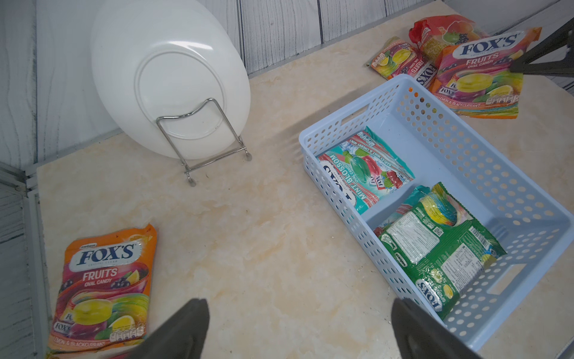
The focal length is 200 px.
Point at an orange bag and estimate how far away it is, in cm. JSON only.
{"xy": [100, 316], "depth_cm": 27.4}
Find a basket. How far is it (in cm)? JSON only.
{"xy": [445, 152], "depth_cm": 37.7}
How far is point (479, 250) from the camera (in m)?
0.298
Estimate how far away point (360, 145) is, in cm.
38.0
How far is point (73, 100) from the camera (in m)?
0.360
